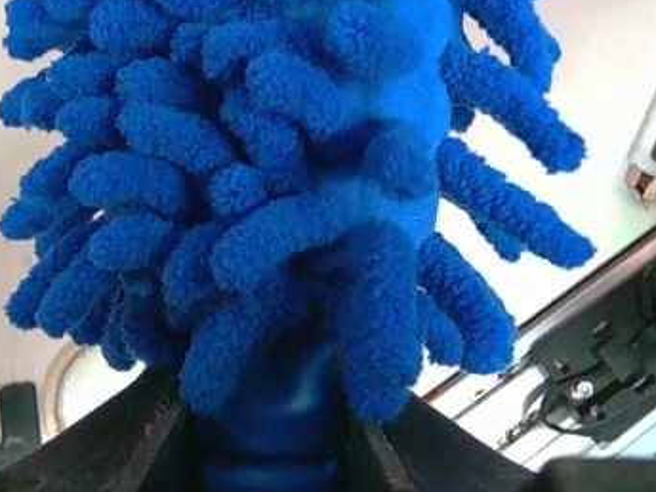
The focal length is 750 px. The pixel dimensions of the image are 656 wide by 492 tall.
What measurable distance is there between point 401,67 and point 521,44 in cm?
2.3

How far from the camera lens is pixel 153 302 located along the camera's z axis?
0.111m

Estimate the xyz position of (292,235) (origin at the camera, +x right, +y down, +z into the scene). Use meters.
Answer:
(-0.005, -0.001, 0.095)

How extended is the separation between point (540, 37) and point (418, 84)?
22mm

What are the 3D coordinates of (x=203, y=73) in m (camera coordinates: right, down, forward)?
(-0.017, -0.024, 0.102)

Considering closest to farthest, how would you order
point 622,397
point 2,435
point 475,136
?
point 2,435, point 622,397, point 475,136

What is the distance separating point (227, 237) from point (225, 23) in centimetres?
3.0

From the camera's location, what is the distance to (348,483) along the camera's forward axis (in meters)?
0.107

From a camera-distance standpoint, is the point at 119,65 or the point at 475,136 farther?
the point at 475,136

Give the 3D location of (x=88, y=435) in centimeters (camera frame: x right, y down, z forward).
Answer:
(-2.9, 2.3, 8.9)

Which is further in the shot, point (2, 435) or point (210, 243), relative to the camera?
point (2, 435)

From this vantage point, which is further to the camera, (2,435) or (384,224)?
(2,435)

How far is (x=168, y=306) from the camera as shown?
11.0 centimetres

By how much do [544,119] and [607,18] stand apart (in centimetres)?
47.3

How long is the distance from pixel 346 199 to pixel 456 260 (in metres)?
0.021

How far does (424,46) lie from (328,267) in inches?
1.23

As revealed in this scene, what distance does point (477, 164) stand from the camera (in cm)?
10.7

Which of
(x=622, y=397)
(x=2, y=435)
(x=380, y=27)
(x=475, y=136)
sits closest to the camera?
(x=380, y=27)

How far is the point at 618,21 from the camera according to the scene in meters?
0.528

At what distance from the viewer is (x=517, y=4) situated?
10.6 cm

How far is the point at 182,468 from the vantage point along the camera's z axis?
0.323 feet

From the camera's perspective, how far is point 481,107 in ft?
0.353

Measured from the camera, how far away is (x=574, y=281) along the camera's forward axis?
1.589 feet
